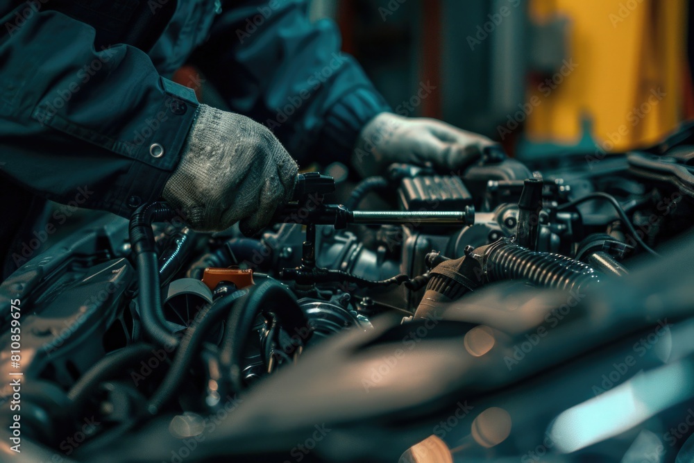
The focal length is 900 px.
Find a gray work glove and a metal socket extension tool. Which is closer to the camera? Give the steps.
Gray work glove: pixel (414, 144), depth ≈ 120.1 cm
Metal socket extension tool: pixel (343, 216), depth ≈ 88.3 cm
Compare the depths: 88.3 < 120.1
Answer: metal socket extension tool
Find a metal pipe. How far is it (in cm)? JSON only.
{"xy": [414, 217], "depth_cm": 89.3}
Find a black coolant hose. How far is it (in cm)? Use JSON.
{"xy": [150, 271], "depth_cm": 75.8}
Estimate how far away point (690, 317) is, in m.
0.601
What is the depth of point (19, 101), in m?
0.835
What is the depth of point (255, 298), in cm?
68.8
